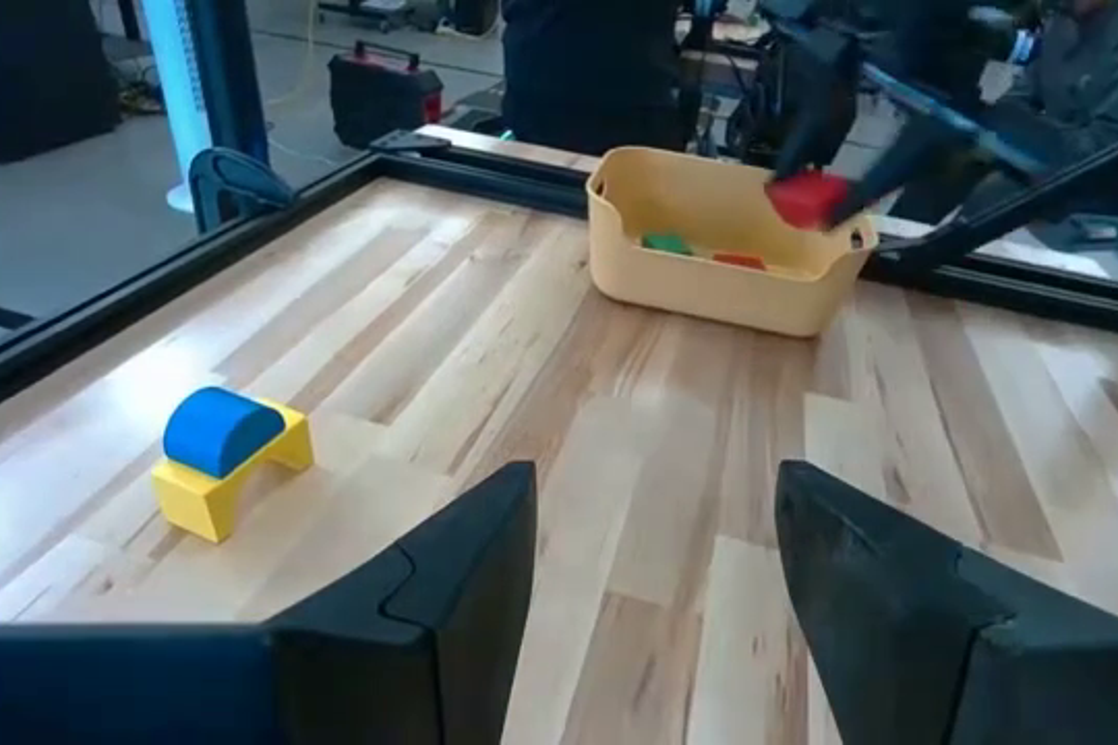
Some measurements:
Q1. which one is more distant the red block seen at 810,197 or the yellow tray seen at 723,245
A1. the yellow tray

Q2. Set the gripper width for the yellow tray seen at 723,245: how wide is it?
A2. 18.9 cm

